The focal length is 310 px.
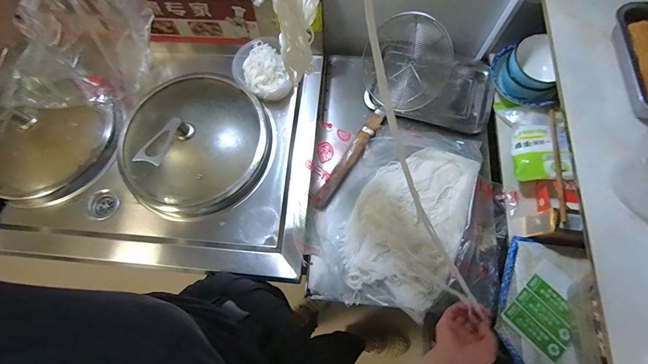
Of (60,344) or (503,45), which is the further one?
(503,45)

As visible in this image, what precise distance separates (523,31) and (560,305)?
22.54 inches

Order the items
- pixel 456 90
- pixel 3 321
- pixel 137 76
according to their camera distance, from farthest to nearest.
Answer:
pixel 456 90, pixel 137 76, pixel 3 321

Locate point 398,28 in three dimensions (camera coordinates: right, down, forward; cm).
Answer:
(17.9, -36.8, 74.4)

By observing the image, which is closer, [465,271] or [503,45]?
[465,271]

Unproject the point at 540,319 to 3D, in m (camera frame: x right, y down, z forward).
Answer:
(0.415, 0.264, 0.598)

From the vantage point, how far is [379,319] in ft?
4.11

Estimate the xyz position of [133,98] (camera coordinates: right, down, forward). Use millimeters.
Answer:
(-458, -201, 749)

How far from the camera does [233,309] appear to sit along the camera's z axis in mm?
442

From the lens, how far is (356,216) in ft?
2.27

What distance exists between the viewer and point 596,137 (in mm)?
494

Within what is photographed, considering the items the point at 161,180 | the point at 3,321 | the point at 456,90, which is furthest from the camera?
the point at 456,90

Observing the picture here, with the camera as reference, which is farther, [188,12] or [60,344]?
[188,12]

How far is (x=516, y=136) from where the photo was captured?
693 mm

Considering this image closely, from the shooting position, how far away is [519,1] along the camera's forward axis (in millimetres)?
655

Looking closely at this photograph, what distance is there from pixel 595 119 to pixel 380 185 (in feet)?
1.31

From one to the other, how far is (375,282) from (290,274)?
18.4 cm

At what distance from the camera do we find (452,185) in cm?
69.8

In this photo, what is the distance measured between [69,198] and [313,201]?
0.55m

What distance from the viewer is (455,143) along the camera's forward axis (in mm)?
731

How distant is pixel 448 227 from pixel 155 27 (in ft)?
2.57

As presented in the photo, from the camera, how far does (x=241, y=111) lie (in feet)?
2.20

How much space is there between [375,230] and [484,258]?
0.785 ft
